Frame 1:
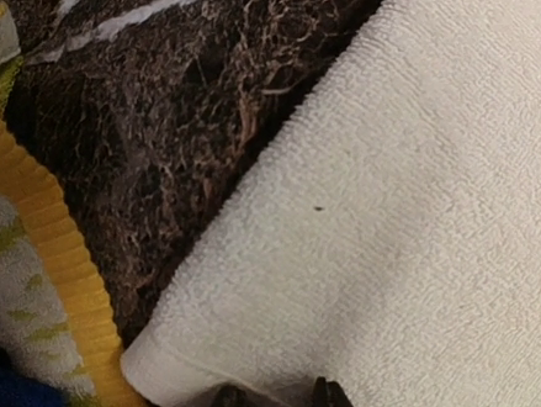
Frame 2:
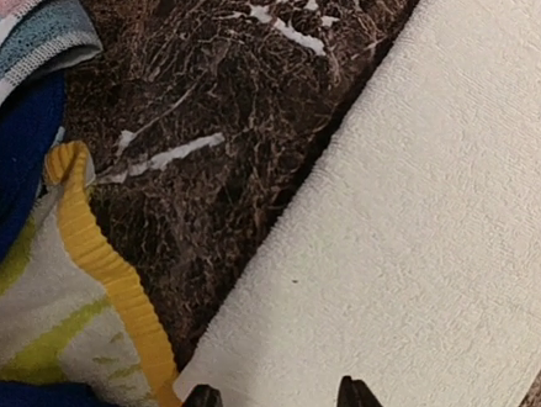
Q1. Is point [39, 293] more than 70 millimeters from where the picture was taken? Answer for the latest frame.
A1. Yep

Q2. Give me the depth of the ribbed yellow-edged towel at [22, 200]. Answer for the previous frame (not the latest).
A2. 93 millimeters

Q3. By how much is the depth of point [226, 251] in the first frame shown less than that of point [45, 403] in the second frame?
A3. 44 millimeters

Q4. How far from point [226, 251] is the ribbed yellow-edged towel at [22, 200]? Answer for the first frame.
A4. 53 millimeters

